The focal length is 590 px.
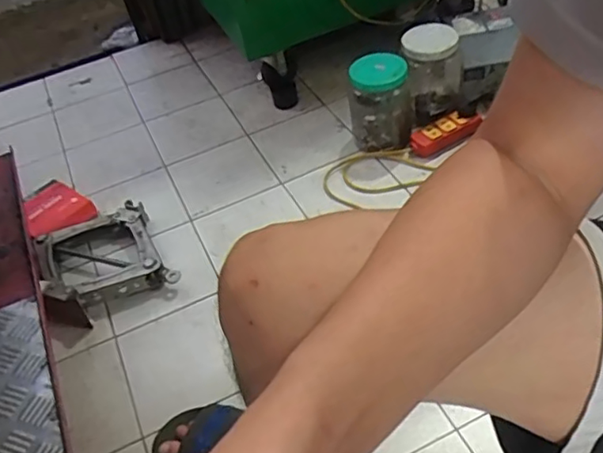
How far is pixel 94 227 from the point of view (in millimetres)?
1100

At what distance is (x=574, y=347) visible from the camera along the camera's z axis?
36.6 cm

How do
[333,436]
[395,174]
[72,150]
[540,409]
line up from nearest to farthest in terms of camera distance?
[333,436]
[540,409]
[395,174]
[72,150]

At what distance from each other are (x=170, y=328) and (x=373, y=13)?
826 millimetres

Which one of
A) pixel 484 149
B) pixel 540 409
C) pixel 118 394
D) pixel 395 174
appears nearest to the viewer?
pixel 484 149

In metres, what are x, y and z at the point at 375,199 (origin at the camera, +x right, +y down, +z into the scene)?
(0.139, -0.050, 1.100)

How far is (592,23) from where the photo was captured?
256 mm

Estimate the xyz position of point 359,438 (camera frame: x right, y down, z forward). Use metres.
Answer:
(0.024, 0.088, 0.242)

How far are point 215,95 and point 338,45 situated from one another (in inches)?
13.01

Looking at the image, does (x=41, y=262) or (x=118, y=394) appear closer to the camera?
(x=118, y=394)

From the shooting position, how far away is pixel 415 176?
3.753 feet

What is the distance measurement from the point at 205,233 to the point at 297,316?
0.808m

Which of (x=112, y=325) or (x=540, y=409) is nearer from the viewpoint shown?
(x=540, y=409)

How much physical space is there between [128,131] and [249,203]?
0.410 metres

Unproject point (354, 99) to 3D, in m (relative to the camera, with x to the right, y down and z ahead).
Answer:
(0.106, -0.251, 1.157)

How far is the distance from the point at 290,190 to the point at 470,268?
35.36 inches

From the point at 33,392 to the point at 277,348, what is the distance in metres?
0.479

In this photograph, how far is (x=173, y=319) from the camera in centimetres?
98.9

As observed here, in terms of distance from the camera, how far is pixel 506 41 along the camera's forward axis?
3.982 feet

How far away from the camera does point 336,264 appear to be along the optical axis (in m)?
0.354

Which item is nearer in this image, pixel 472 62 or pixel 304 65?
pixel 472 62

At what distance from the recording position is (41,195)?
1.179 metres

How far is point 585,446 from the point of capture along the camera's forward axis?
0.412 m
